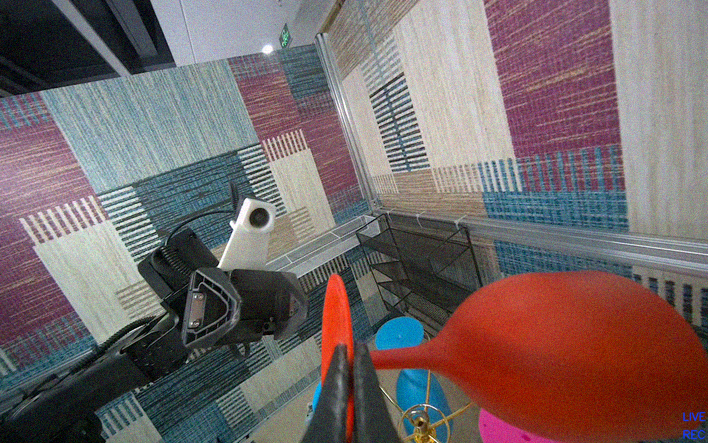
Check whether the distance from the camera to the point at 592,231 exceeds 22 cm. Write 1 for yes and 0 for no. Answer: 1
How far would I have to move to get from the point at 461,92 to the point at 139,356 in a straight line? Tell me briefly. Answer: 62.2 cm or so.
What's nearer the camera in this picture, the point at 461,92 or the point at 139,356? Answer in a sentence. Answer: The point at 139,356 is nearer the lens.
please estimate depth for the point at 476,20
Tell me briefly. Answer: Approximately 39.6 cm.
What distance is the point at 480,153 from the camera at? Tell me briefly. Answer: Maybe 49.4 cm.
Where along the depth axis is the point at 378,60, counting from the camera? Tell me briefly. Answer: Somewhere near 61.2 cm.
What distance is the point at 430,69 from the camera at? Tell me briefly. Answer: 50.2 cm, roughly.
